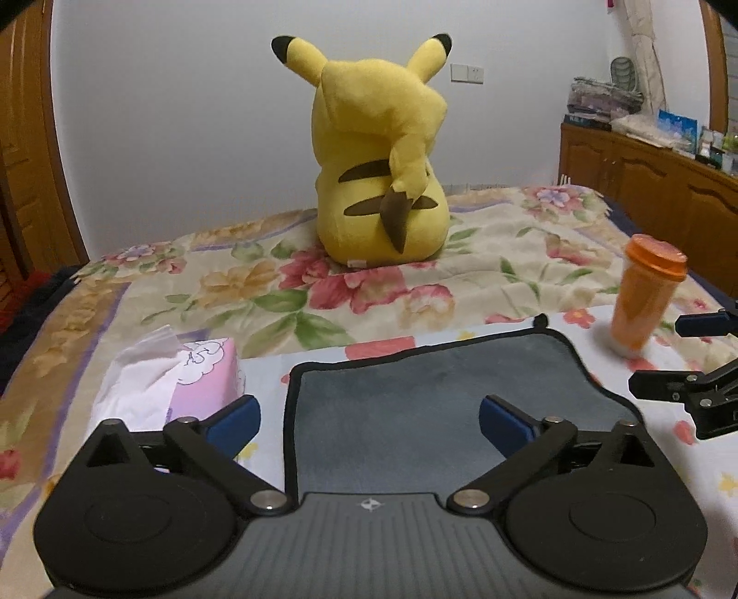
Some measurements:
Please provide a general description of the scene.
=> The photo shows a bedroom with a large plush toy seated on a bed, facing away from the camera. In front of it are a dark-bordered grey mat, a tissue pack and a lidded cup. Black gripper parts with blue pads appear in the foreground, and a wooden cabinet holding assorted items stands in the background.
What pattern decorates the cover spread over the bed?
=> Large flowers and leaves
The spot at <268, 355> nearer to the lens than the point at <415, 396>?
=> no
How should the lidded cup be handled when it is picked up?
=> Keep it upright and grip it gently
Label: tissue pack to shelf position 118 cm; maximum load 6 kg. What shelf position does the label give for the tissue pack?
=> The label gives a shelf position of 118 cm.
